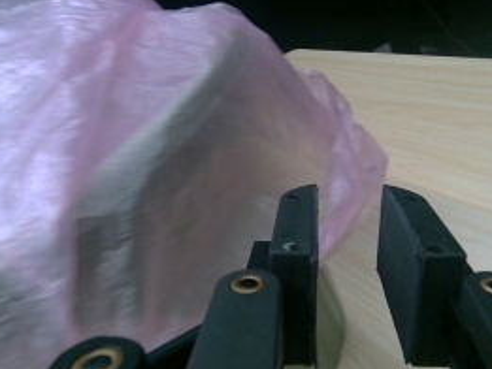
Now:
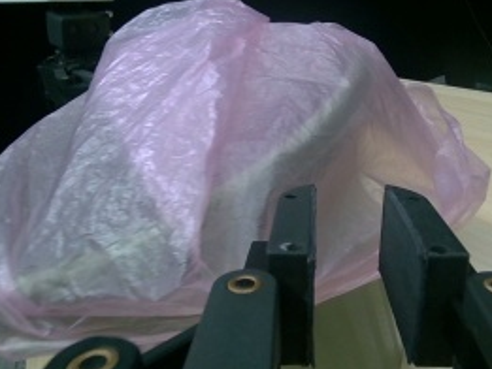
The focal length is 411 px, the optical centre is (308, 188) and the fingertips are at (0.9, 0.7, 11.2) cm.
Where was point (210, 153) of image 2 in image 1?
[74, 160]
